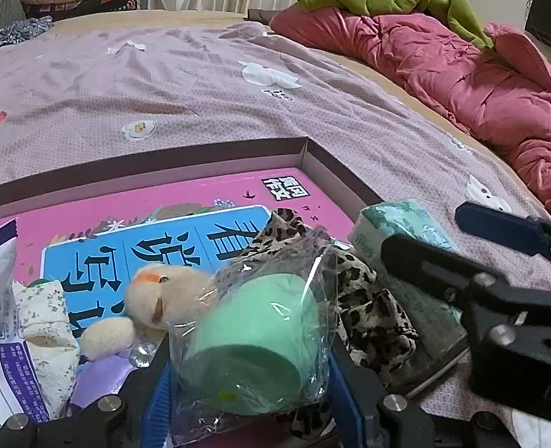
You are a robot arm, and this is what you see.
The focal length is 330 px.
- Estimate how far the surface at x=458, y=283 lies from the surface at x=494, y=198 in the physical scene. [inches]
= 14.1
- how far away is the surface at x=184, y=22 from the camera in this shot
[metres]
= 0.922
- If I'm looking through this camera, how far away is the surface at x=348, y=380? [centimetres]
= 8.4
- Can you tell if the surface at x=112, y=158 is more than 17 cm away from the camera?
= Yes.
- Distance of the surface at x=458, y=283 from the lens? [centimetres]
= 9.8
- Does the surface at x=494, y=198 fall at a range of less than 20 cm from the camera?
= No.
